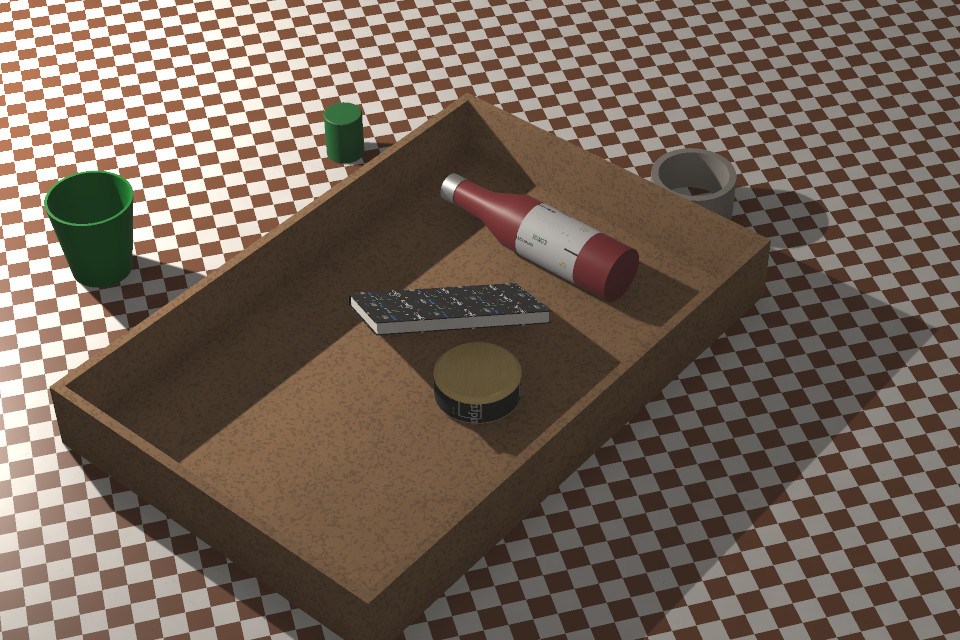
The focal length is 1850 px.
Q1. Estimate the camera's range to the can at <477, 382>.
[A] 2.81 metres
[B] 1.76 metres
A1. B

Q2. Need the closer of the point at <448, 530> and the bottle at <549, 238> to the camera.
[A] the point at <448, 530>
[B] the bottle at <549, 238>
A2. A

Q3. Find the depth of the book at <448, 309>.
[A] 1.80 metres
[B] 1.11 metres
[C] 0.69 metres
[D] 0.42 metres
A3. A

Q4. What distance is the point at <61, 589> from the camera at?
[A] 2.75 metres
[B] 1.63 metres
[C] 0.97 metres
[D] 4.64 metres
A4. B

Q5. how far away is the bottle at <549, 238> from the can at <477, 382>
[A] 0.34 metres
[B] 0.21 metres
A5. B

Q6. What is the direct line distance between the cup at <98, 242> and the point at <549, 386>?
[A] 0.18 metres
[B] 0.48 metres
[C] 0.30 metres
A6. B

